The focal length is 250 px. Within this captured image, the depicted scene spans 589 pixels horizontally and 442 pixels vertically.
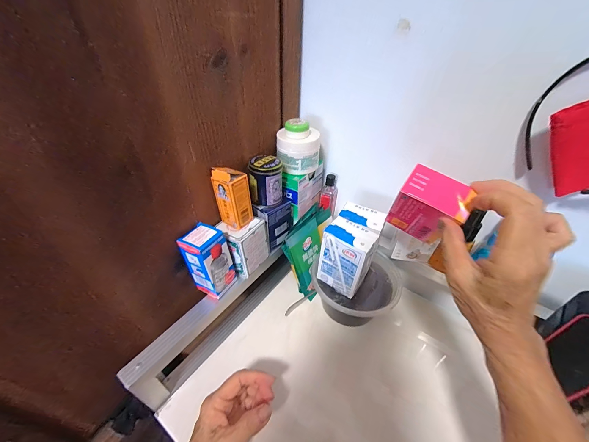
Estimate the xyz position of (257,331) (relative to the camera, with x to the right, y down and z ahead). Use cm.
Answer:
(-6.1, 18.3, 41.8)

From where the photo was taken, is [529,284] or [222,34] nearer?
[529,284]

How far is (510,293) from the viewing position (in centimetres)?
18.4

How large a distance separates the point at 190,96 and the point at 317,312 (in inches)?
14.84

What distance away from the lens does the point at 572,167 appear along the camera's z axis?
0.258m

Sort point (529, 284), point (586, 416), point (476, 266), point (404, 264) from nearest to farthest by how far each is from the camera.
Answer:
point (529, 284)
point (476, 266)
point (586, 416)
point (404, 264)

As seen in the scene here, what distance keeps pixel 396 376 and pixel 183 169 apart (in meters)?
0.411

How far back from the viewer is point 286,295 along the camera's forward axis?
47.0cm

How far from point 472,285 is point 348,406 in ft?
0.850

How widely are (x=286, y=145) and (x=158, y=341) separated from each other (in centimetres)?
31.6

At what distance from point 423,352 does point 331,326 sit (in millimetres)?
145

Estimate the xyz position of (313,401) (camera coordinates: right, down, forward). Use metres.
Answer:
(0.027, 0.250, 0.349)

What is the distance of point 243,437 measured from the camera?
0.261 m

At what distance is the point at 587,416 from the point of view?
0.983ft

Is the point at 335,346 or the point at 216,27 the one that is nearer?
the point at 216,27

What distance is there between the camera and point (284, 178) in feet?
1.322

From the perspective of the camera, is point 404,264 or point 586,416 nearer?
point 586,416

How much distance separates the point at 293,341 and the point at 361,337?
0.374ft

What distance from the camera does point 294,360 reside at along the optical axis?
385 millimetres

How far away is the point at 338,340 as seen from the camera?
1.356 feet

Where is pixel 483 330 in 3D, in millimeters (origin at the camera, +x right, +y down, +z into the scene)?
(155, 90, 207)

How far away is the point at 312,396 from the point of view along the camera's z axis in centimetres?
35.3

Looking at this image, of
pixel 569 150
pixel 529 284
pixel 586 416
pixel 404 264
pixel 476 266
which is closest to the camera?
pixel 529 284
